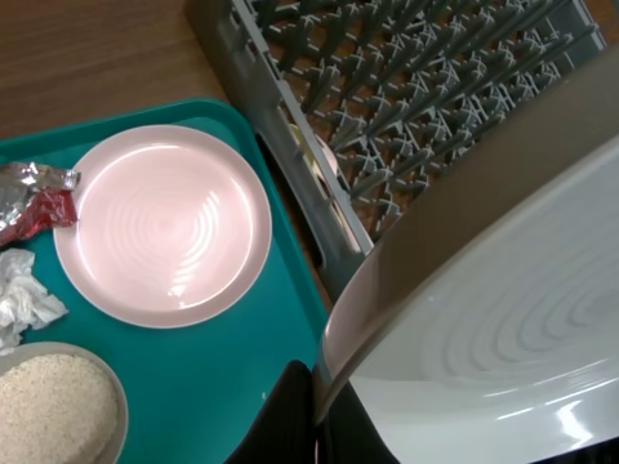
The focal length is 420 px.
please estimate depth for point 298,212 43.3 cm
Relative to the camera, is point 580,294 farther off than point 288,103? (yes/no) No
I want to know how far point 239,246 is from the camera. 40.8 cm
